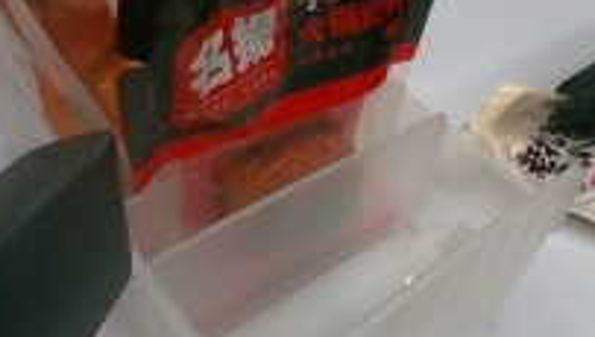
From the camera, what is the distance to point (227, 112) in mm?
183

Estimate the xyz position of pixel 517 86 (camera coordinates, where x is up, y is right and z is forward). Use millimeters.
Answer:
(45, 121, 341)

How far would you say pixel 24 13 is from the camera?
0.184m

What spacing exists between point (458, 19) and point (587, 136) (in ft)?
0.445

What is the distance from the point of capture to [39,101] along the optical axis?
204 millimetres

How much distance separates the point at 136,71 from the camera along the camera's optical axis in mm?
151

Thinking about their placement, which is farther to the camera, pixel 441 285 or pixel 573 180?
pixel 573 180

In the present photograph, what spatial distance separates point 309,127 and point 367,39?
0.112 ft

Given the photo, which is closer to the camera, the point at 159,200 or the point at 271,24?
the point at 271,24

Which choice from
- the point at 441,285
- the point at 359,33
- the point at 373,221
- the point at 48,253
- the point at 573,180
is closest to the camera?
the point at 48,253

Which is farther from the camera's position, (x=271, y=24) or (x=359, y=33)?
(x=359, y=33)

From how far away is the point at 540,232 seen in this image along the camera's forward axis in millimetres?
196

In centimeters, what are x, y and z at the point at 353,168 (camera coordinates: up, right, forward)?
(0.0, 2.0, 22.3)

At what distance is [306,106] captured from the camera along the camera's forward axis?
0.206 meters

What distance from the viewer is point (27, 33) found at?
188 mm

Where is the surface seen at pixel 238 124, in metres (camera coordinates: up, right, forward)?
(0.013, -0.017, 0.191)

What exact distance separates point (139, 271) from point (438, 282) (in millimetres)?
72

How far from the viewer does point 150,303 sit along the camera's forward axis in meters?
0.152

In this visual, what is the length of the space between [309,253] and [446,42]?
208 mm

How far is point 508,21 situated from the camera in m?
0.415

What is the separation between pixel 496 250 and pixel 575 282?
11.2 centimetres

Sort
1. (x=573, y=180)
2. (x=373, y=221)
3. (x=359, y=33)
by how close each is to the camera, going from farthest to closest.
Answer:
(x=373, y=221) > (x=359, y=33) > (x=573, y=180)
